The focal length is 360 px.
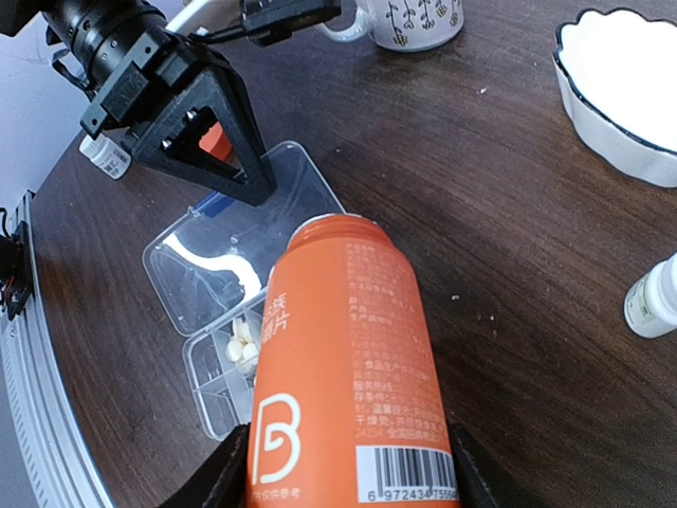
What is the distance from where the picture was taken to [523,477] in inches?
5.02

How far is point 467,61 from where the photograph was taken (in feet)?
0.79

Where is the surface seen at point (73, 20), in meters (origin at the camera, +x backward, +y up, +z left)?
(-0.137, 0.134, 0.157)

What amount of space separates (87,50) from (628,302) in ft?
1.03

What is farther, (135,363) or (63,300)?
(63,300)

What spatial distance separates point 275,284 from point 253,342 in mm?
99

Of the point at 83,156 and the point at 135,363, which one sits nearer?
the point at 135,363

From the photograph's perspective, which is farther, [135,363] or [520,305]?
[135,363]

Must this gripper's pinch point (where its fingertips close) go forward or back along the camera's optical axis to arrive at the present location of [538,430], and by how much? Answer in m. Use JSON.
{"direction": "forward", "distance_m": 0.042}

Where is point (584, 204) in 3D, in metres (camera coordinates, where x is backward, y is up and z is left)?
(-0.169, 0.026, -0.135)

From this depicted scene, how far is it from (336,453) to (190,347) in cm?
17.4

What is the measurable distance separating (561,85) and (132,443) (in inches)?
14.69

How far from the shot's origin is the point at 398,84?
25.4 cm

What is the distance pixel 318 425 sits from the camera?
0.07m

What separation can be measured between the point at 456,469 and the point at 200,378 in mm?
172

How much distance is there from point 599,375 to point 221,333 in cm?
20.6

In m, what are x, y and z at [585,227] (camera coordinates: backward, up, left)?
(-0.164, 0.013, -0.131)

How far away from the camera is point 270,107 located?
295 mm

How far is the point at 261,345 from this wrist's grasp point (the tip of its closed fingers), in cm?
3.8

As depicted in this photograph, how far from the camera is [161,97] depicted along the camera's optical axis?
0.515ft

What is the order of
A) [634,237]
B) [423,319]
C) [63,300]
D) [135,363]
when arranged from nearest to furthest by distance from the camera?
1. [423,319]
2. [634,237]
3. [135,363]
4. [63,300]

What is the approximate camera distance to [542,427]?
0.14 metres

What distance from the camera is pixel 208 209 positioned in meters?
0.20

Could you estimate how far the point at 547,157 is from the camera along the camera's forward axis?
0.19m

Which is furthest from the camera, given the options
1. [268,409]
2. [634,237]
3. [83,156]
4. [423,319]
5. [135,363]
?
[83,156]

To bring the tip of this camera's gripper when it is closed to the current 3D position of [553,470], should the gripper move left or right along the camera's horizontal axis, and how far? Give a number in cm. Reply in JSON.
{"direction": "right", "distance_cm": 9.5}

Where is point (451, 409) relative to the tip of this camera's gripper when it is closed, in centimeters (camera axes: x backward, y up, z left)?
(-6.2, -2.0, -4.9)
